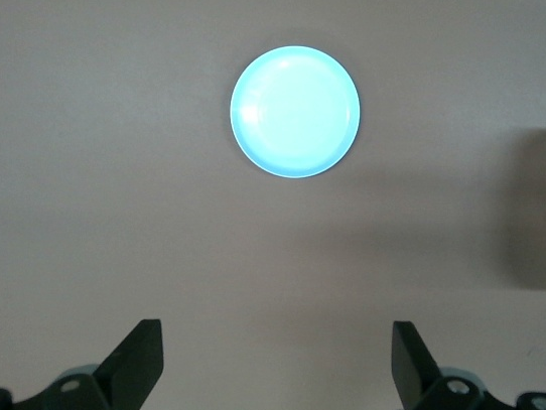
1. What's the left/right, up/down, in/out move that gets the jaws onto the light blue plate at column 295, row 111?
The end effector reaches the light blue plate at column 295, row 111 with its fingertips after moving 0.1 centimetres right, 14.9 centimetres up and 42.0 centimetres forward.
